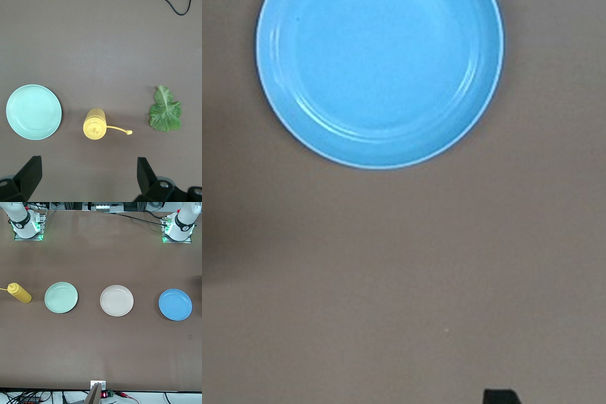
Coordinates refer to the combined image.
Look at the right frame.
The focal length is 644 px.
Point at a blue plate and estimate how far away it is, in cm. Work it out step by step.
Position in the image: (378, 43)
Opposite edges: (255, 45), (504, 45)
Size in pixels = 504 - 255 = 249 px
Physical size: about 20.1 cm
Distance from the camera = focal length * physical size / size in pixels = 644 * 20.1 / 249 = 52.0 cm
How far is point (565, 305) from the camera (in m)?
0.604
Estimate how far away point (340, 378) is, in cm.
63.2
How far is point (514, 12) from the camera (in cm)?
52.8
